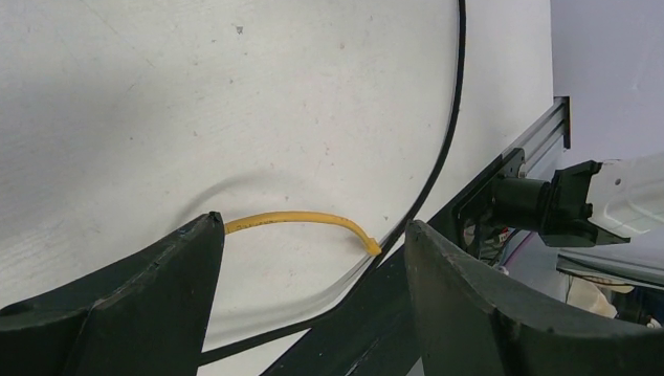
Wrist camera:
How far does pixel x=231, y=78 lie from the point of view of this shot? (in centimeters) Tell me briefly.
Pixel x=231, y=78 has a depth from the camera of 27.0cm.
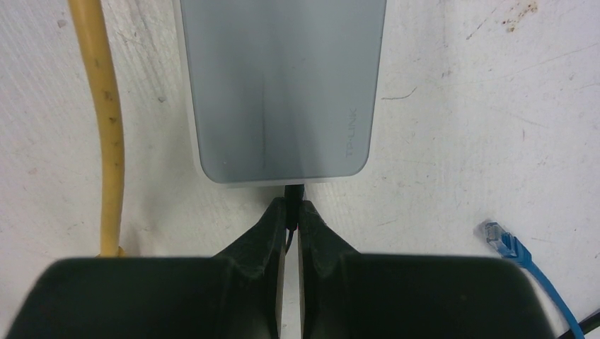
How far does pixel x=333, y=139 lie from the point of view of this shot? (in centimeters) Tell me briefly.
Pixel x=333, y=139 has a depth from the camera of 11.6cm.
